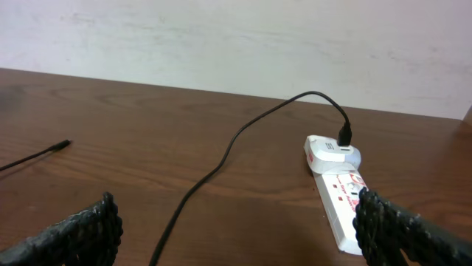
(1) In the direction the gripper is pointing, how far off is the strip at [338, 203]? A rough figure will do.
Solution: ~16 centimeters.
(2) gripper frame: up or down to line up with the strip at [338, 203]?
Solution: Down.
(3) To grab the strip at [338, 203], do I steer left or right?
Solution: Right.
